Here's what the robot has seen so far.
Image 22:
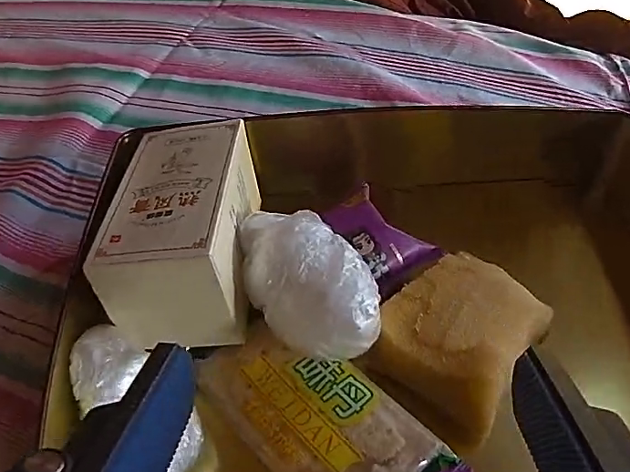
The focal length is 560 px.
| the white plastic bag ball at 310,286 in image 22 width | 42 millimeters. |
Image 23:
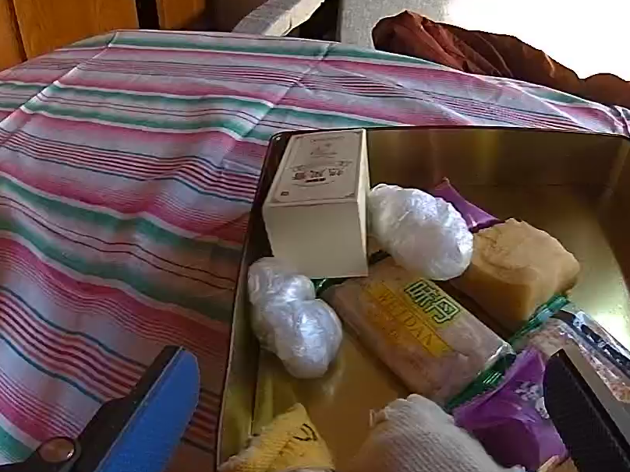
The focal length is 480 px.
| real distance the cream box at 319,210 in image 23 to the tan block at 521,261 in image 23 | 114 millimeters. |
